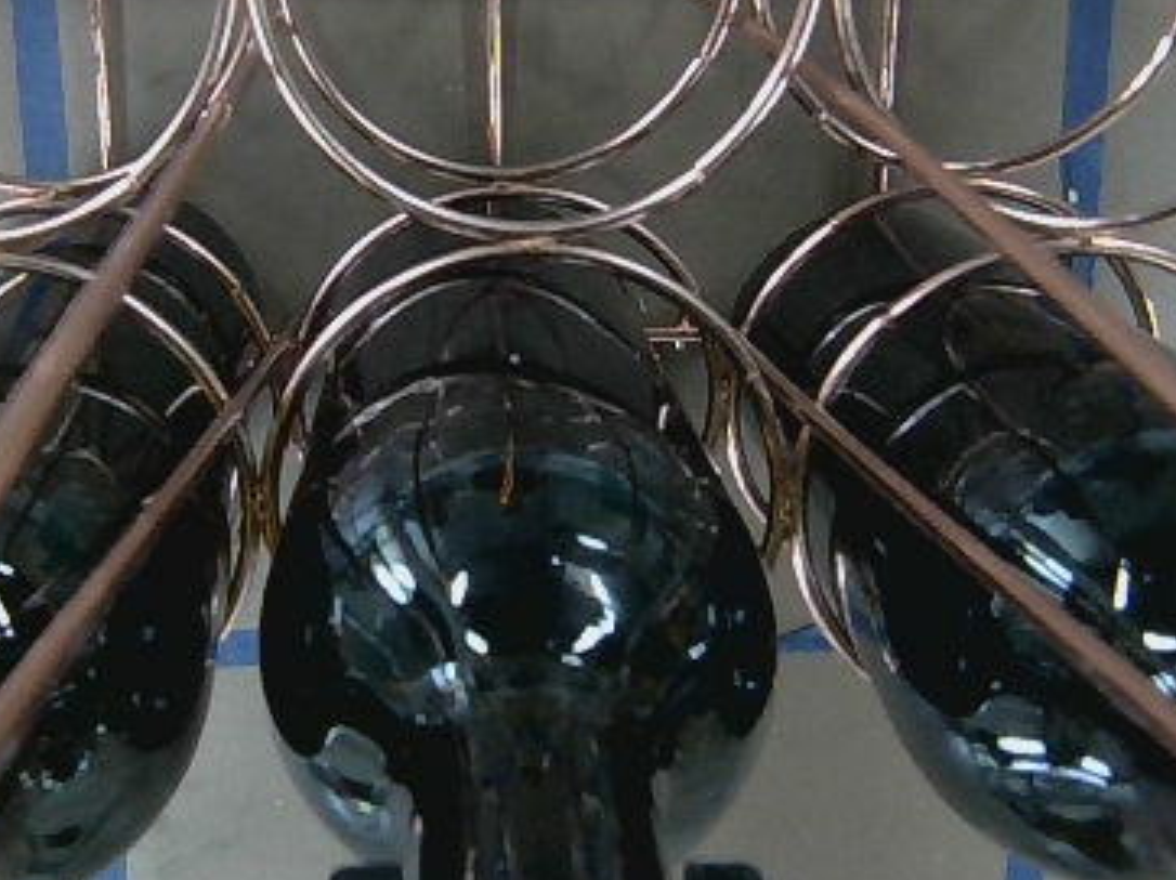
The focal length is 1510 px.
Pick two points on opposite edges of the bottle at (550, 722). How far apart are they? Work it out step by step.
True size ≈ 6.2 cm
Endpoints: (263, 654), (734, 766)
Size in the image = √((734 − 263)² + (766 − 654)²) = 484 px
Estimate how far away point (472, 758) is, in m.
0.158
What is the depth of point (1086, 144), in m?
0.346
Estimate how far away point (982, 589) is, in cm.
19.3
